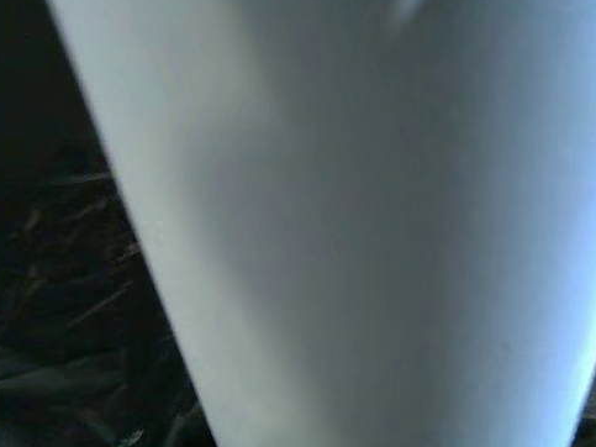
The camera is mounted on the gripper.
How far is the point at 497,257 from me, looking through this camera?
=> 1.9in
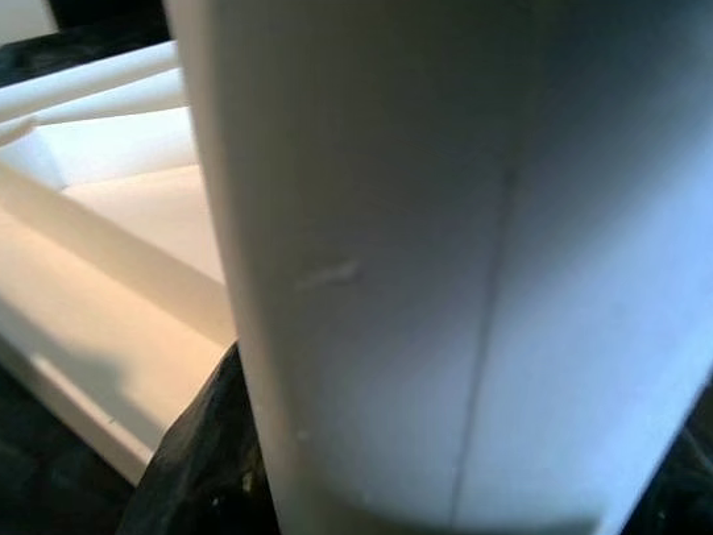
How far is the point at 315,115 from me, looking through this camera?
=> 1.9in
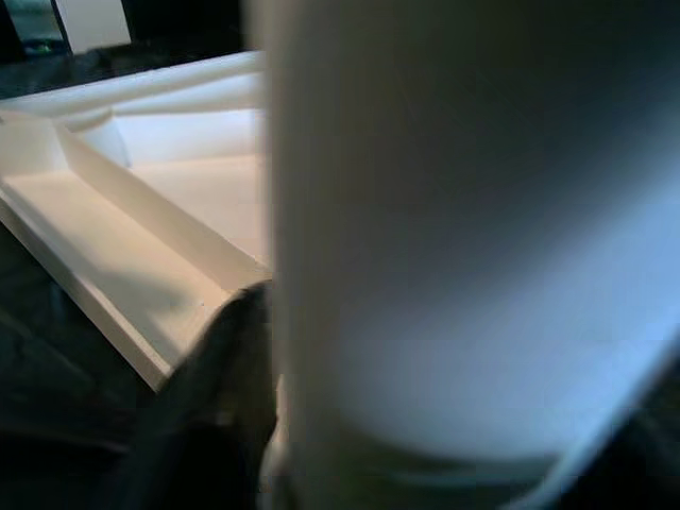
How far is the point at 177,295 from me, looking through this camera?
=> 6.6in
